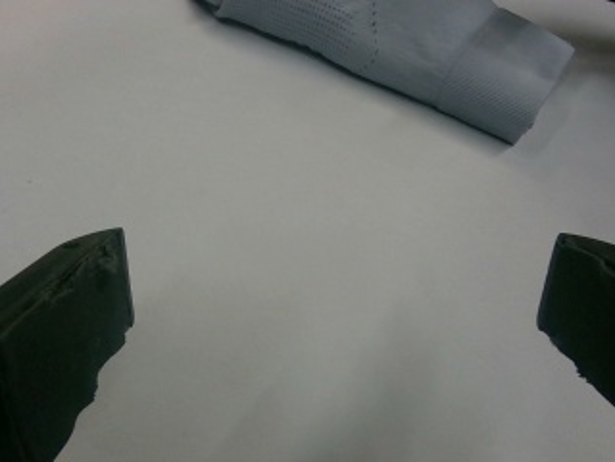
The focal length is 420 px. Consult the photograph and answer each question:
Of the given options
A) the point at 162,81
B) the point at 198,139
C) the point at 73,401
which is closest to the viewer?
the point at 73,401

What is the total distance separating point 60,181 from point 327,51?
196 millimetres

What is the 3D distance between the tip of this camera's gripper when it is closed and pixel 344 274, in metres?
0.068

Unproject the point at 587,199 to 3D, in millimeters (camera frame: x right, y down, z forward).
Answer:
(157, -18, 237)

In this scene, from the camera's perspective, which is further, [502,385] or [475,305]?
[475,305]

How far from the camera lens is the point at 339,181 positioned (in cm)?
22.0

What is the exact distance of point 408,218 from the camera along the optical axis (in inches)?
8.20

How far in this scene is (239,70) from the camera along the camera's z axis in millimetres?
284

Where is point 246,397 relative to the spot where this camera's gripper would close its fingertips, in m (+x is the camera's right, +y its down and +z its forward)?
(-0.027, 0.049, 0.027)

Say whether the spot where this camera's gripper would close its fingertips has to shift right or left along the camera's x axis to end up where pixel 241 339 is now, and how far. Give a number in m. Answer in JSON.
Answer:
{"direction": "left", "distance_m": 0.031}

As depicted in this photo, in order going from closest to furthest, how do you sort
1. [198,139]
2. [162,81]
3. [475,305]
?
[475,305]
[198,139]
[162,81]

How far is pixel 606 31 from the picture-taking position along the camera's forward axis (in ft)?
1.367

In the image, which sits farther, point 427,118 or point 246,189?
point 427,118

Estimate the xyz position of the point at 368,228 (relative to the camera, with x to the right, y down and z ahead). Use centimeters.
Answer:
(2.9, -0.1, 20.1)

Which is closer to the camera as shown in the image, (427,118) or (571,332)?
(571,332)

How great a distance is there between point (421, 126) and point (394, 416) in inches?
7.25

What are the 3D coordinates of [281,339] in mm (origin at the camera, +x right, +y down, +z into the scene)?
(-10, 41, 157)

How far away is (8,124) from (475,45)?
275mm

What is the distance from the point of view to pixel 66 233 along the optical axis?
0.176 m

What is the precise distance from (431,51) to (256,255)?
7.18 inches

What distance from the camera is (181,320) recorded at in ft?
0.513

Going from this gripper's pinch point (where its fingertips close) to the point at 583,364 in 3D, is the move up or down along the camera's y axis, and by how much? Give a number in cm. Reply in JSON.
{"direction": "down", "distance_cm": 1.7}

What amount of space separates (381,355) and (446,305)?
3.9cm

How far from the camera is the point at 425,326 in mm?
168

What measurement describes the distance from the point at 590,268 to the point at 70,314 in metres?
0.092

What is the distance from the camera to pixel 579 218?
0.224m

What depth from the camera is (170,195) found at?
0.198 meters
